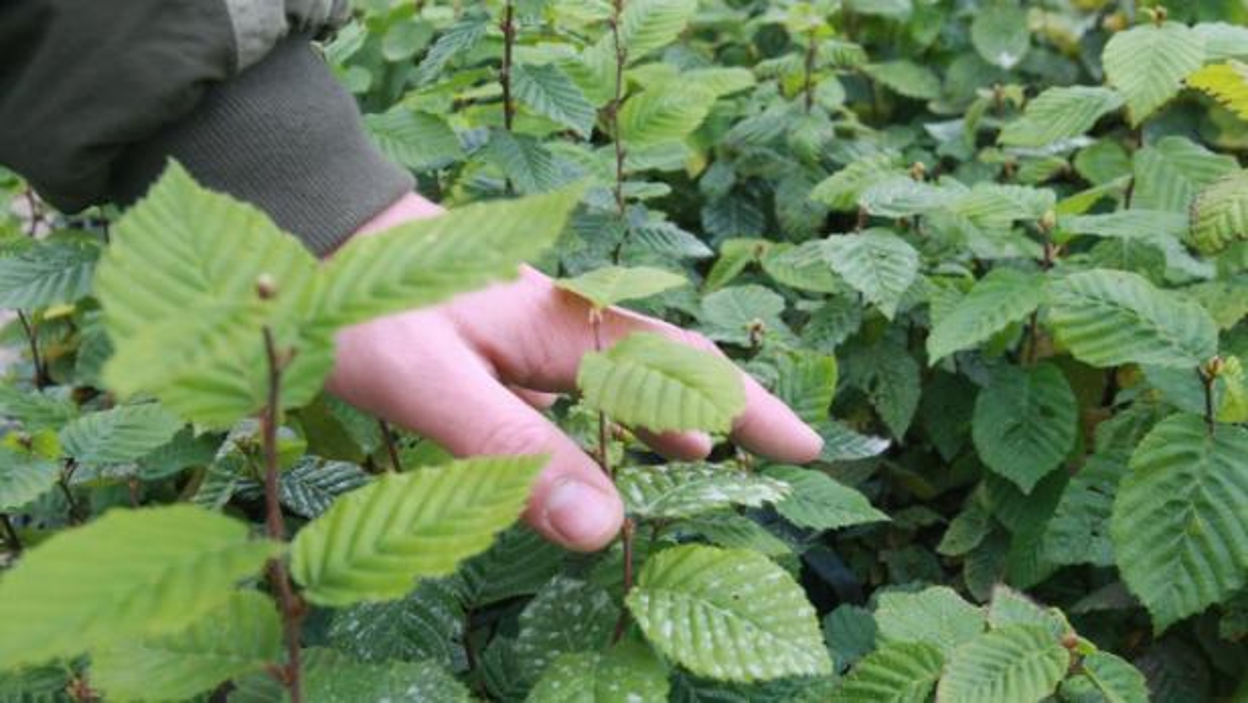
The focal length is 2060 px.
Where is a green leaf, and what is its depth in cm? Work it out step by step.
Pixel: (221, 300)
Endpoints: (148, 191), (256, 408)
Size in pixels = √((256 - 148)² + (408 - 191)²) = 242 px
Physical size ≈ 5.5 cm
Depth = focal length · physical size / size in pixels = 2060 · 5.5 / 242 = 46.8 cm
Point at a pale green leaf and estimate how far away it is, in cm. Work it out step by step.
Pixel: (408, 527)
Endpoints: (296, 578), (543, 464)
Size in pixels = √((543 - 296)² + (578 - 464)²) = 272 px
Physical size ≈ 6.5 cm
Depth = focal length · physical size / size in pixels = 2060 · 6.5 / 272 = 49.2 cm
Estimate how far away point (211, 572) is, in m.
0.466
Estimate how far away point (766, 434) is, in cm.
64.8
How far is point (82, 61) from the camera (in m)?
0.626
